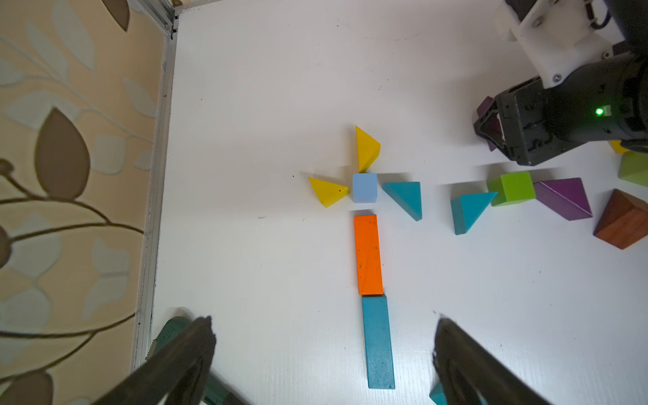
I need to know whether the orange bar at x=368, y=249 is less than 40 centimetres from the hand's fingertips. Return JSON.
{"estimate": true}
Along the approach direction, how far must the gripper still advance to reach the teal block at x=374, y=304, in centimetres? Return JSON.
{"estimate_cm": 12.3}
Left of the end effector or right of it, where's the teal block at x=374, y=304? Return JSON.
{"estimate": "right"}
